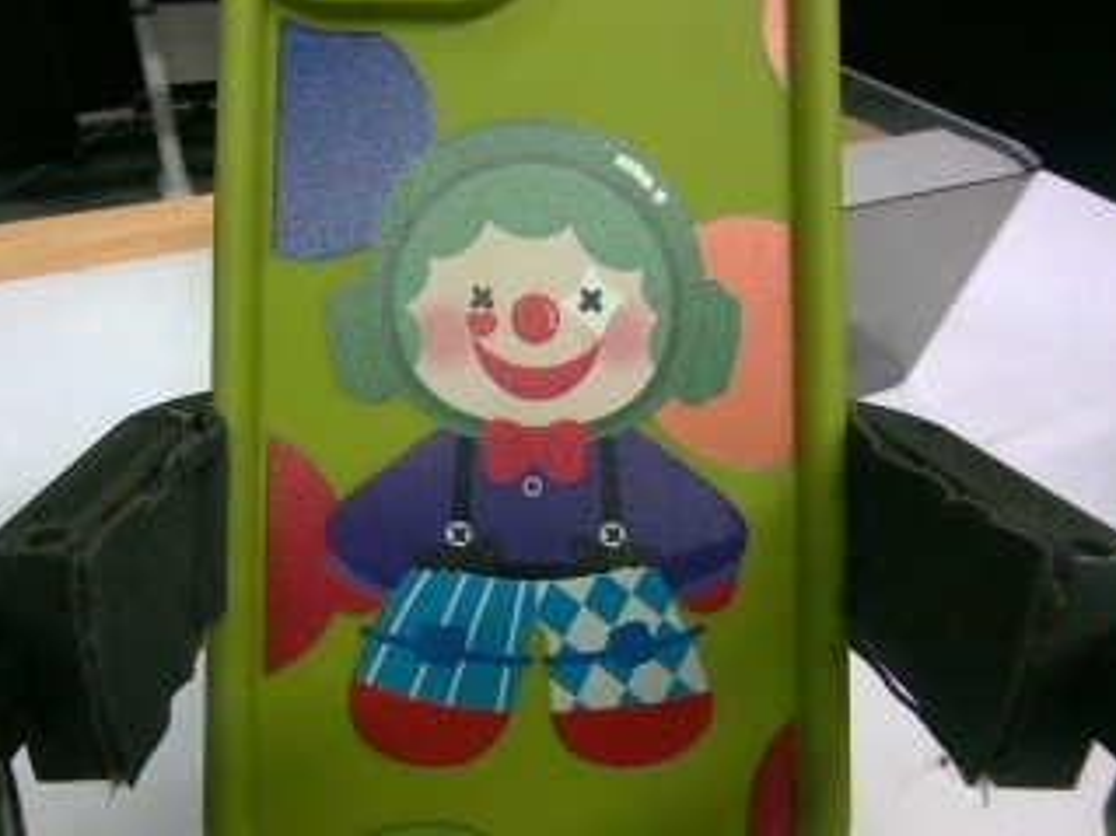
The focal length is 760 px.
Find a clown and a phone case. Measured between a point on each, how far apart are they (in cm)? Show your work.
Clown: at (537, 316), depth ≈ 8.5 cm
Phone case: at (526, 641), depth ≈ 8.2 cm
Offset across the image ≈ 3.6 cm
Depth offset = 8.5 - 8.2 = 0.3 cm
Straight-line distance = √(offset across the image² + depth offset²) = √(3.6² + 0.3²) = 3.6 cm
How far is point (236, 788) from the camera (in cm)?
8.3
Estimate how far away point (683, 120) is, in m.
0.086
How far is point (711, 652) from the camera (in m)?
0.082
